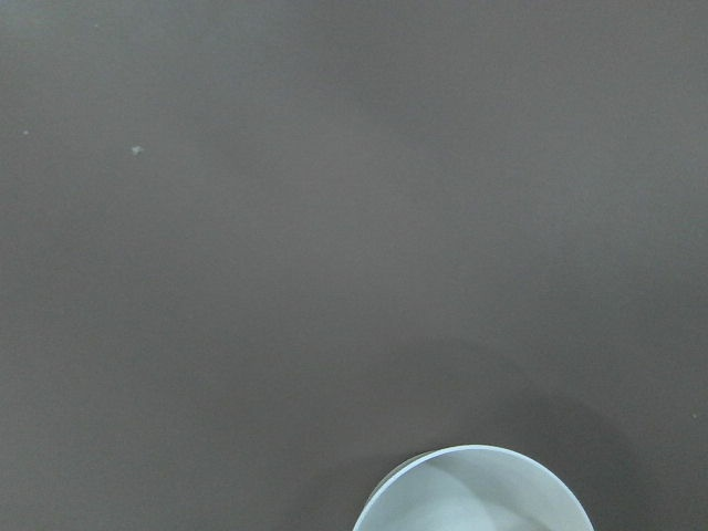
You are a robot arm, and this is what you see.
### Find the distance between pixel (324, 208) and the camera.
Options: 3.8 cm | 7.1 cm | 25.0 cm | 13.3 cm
25.0 cm

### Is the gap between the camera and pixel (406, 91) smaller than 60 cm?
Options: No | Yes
Yes

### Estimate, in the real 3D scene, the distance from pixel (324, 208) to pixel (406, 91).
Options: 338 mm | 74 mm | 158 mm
74 mm

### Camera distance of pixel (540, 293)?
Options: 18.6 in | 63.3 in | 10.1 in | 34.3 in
10.1 in

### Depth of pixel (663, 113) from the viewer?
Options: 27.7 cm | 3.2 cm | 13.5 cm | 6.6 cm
27.7 cm

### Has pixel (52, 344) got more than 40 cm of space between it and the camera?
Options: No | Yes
No

